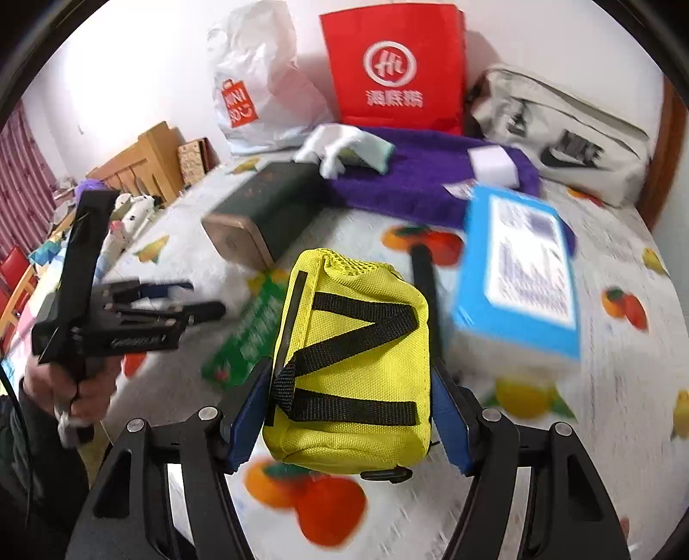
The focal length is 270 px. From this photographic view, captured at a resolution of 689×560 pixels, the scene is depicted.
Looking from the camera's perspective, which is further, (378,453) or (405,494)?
(405,494)

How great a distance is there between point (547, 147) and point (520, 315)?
0.35m

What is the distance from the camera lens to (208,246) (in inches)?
11.92

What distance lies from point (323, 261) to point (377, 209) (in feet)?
0.60

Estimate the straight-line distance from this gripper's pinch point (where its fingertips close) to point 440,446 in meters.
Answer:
0.08

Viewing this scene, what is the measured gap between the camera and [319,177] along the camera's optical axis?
0.904 feet

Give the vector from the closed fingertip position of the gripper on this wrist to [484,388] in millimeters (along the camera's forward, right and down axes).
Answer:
(30, 92, 30)

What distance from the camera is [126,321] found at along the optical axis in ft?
0.45

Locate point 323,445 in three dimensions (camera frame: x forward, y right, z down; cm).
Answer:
(8.8, -1.0, 5.7)

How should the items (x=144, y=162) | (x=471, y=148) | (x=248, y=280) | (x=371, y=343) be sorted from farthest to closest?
(x=144, y=162) → (x=471, y=148) → (x=248, y=280) → (x=371, y=343)

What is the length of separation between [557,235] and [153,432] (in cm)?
26.8

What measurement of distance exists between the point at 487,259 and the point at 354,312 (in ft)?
0.33

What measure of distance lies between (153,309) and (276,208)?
0.14 meters

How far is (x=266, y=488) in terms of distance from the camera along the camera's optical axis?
0.13 meters

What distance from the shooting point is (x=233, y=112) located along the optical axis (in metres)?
0.39

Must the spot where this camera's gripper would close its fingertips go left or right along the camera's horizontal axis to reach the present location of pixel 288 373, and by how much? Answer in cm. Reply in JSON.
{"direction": "left", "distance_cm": 2.6}

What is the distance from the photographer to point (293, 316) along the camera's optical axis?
0.373 ft

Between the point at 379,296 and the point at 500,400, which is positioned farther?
the point at 500,400

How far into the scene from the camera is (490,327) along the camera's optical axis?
0.423ft

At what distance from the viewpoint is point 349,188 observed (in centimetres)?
27.9

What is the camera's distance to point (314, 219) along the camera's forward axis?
300 millimetres

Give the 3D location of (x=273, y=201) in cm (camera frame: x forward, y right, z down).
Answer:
(23.1, -7.2, -8.6)

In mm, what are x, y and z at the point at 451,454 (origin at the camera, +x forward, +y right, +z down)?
(74, 35, 55)

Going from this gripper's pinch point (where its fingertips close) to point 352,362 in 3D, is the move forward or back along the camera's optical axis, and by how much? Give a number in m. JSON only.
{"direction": "back", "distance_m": 0.019}

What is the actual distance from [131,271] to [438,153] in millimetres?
520

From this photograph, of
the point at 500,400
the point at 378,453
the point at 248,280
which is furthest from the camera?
the point at 248,280

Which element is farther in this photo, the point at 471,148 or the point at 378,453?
the point at 471,148
